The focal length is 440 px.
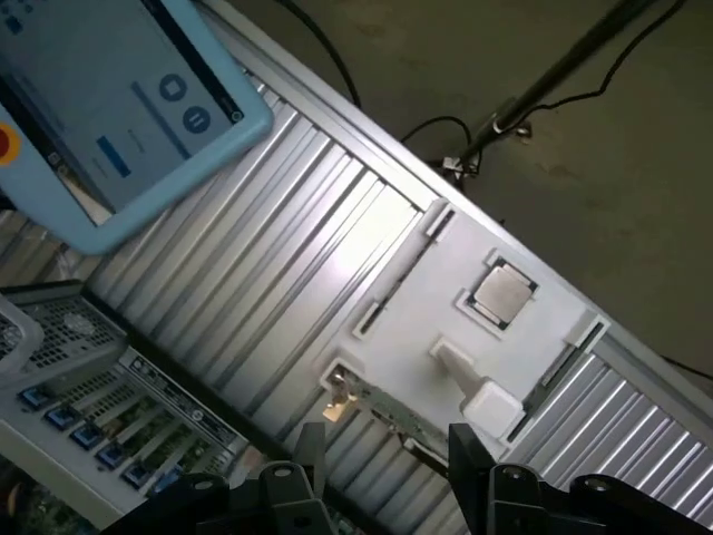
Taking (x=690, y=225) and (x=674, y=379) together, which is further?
(x=690, y=225)

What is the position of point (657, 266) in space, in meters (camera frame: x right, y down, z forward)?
(0.871, -0.017, 1.251)

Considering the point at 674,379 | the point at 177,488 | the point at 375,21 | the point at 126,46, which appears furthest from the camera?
the point at 375,21

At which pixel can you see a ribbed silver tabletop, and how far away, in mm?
[280,223], 414 mm

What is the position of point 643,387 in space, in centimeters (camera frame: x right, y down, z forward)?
(27.8, 11.1, 42.0)

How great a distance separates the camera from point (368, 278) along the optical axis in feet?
1.366

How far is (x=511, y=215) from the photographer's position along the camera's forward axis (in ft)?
4.067

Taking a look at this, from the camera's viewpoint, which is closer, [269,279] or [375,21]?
[269,279]

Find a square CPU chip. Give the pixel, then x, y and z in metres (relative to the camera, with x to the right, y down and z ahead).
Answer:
(501, 294), at (0.132, 0.020, 0.395)

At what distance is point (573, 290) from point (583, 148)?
1012mm

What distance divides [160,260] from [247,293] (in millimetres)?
89

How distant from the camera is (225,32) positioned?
1.329ft

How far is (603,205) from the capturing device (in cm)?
124.4

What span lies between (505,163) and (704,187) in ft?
1.921

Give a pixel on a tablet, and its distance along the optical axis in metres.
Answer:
[113, 112], 0.380 metres

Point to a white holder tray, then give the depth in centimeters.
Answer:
[446,269], 40.5 centimeters

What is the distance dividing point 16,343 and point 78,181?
153 millimetres

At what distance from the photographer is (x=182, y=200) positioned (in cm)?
41.2

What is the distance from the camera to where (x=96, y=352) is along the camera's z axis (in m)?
0.363

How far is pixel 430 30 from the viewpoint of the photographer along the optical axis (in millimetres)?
1233

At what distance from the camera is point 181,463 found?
1.116 ft

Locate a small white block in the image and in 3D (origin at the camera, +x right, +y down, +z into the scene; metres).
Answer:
[490, 405], at (0.083, 0.082, 0.270)
